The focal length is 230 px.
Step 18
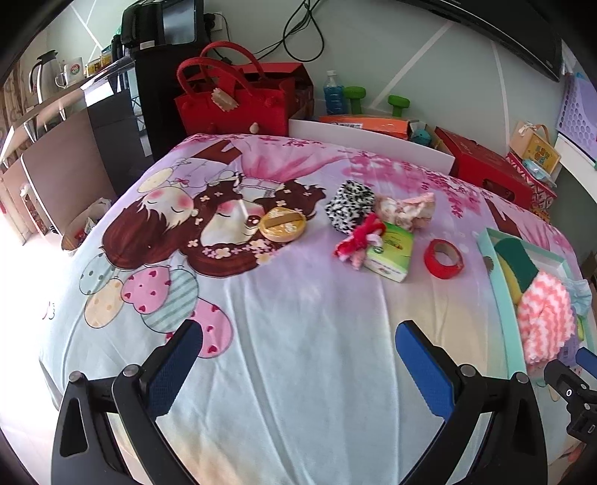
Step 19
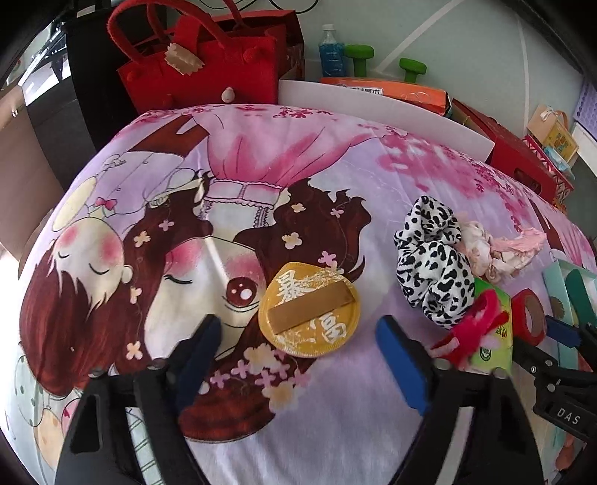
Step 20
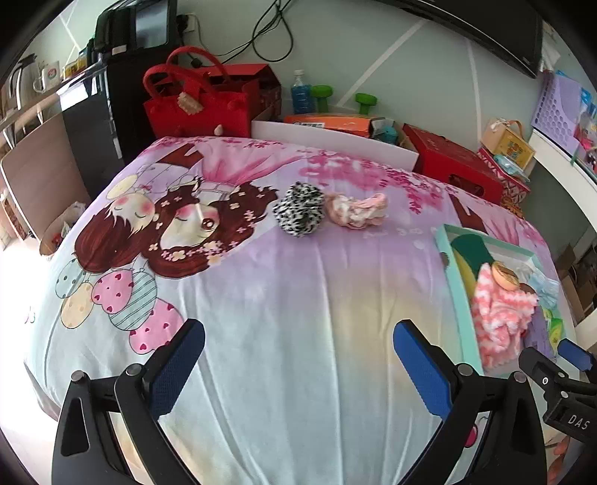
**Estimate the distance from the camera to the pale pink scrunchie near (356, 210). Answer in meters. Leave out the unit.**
0.274

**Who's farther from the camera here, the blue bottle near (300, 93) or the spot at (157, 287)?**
blue bottle near (300, 93)

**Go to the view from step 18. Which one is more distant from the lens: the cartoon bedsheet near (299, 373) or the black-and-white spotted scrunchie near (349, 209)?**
black-and-white spotted scrunchie

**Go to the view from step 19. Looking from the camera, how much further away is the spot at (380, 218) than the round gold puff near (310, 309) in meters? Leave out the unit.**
0.060

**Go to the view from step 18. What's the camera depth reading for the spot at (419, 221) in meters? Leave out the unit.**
0.255

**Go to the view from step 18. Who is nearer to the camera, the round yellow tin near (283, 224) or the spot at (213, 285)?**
spot at (213, 285)

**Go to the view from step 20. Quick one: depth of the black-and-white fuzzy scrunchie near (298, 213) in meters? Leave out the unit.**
0.244

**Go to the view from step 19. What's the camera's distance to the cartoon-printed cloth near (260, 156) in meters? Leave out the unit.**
0.203

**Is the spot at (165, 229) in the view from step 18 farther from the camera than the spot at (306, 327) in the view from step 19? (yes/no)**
yes

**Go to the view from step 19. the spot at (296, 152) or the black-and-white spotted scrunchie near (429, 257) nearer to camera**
black-and-white spotted scrunchie near (429, 257)

